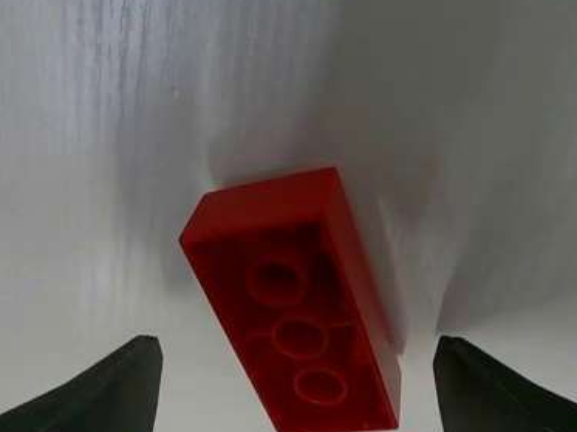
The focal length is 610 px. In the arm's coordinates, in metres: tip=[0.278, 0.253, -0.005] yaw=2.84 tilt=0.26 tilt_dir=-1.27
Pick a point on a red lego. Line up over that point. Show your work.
Red lego: pixel (296, 302)
Spot straight below the gripper: (295, 349)
Offset right in the picture ≈ 0.002 m
Offset up in the picture ≈ 0.021 m
Picture right, in the arm's axes = (cos(yaw), sin(yaw)) = (cos(2.84), sin(2.84)) = (-0.955, 0.297)
Picture up, in the arm's axes = (-sin(yaw), cos(yaw)) = (-0.297, -0.955)
Move = offset right · picture right + offset up · picture up = 0.002 · (-0.955, 0.297) + 0.021 · (-0.297, -0.955) = (-0.008, -0.019) m
New position = tip + move = (0.278, 0.253) + (-0.008, -0.019) = (0.270, 0.234) m
Distance to move = √((-0.008)² + (-0.019)²) = 0.021 m
Lined up before the move (within 0.02 m)? 0.021 ≥ 0.02, so no
